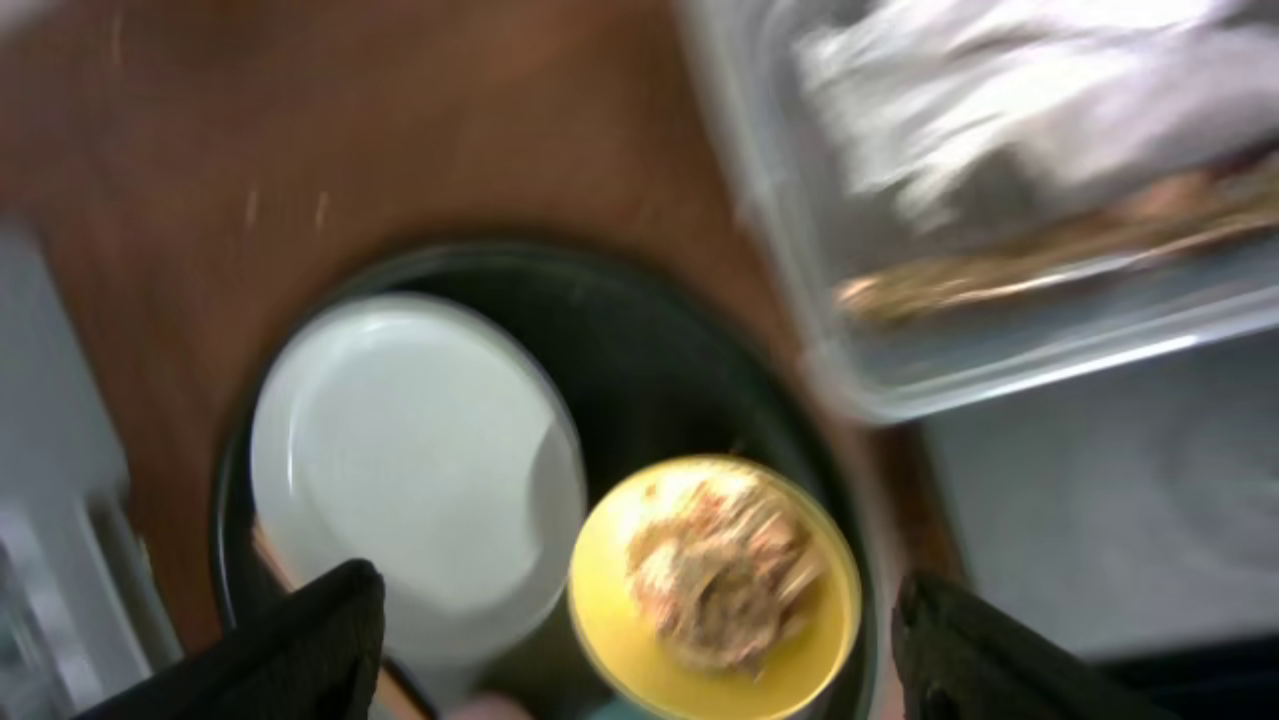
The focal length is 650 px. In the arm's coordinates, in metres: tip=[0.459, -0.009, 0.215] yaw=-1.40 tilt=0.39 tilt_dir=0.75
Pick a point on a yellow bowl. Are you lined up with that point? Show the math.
Yellow bowl: at (676, 691)
Going straight down, the gripper lands at: (737, 385)
Error right in the image: about -0.025 m
Error up in the image: about -0.145 m
Image right, in the arm's axes = (cos(yaw), sin(yaw)) = (cos(-1.40), sin(-1.40)) = (0.170, -0.985)
Image up, in the arm's axes = (-sin(yaw), cos(yaw)) = (0.985, 0.170)
Move = error right * image right + error up * image up = -0.025 * (0.170, -0.985) + (-0.145) * (0.985, 0.170) = (-0.147, 0.000) m
Target = tip + move = (0.459, -0.009) + (-0.147, 0.000) = (0.312, -0.009) m
Distance to move = sqrt((-0.147)^2 + 0.000^2) = 0.147 m
Lined up (within 0.02 m)? 0.147 >= 0.02, so no
